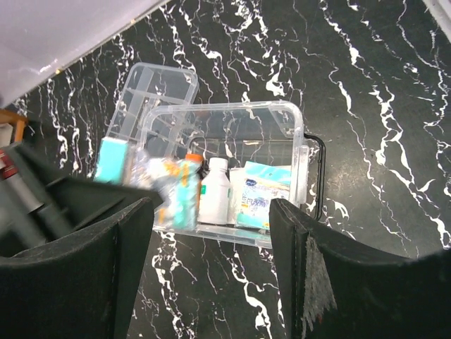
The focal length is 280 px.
the white bottle at pixel [215, 190] forward offset from fingertips along the approach axis: 6 inches
